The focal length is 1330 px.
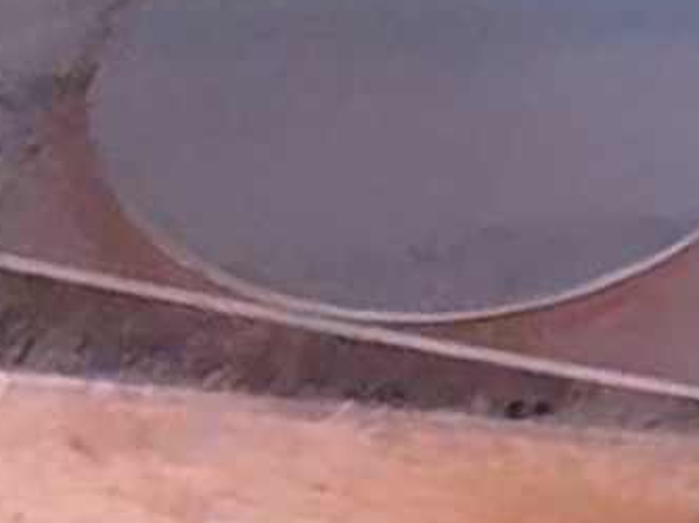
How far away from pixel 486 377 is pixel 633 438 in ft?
0.301

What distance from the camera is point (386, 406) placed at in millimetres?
792

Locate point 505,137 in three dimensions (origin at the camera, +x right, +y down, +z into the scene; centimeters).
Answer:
(10.5, -8.3, 89.4)

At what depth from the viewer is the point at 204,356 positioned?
2.783 feet

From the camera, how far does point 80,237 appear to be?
90.0 cm

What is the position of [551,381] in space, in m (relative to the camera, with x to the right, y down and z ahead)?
(0.115, 0.069, 0.752)

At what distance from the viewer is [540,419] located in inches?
30.11

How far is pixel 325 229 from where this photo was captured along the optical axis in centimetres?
87.9

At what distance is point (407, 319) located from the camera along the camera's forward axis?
81.3 centimetres

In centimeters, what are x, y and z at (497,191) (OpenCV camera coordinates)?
(9.6, -4.6, 86.9)

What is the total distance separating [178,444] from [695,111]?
15.99 inches

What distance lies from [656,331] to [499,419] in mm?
106

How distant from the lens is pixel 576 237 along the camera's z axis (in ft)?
2.719

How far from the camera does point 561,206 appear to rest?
2.785 feet

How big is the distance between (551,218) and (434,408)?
15.1 cm

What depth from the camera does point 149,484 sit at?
0.927 meters

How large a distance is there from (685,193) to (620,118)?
78mm
